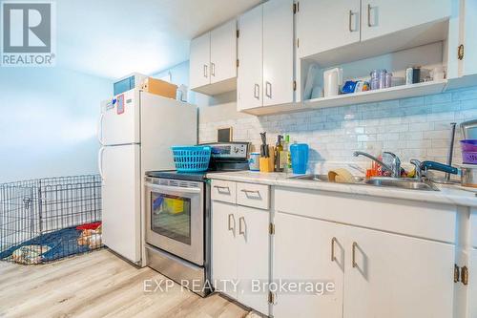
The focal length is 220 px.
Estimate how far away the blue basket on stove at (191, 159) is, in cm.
186.0
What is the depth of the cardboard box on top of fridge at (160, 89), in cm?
219.3
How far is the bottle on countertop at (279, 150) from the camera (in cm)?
187.8
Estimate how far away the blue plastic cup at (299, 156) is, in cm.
171.0
